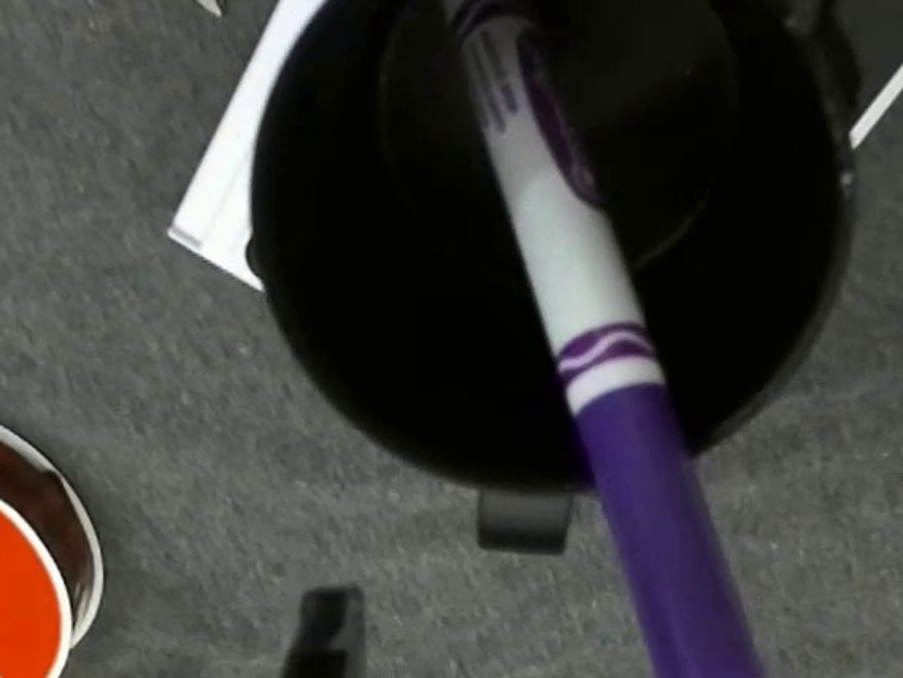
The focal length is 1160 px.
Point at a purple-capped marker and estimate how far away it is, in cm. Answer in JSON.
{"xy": [703, 662], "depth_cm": 16.0}
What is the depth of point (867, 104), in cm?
26.2
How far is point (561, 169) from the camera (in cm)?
18.9
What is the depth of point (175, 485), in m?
0.340
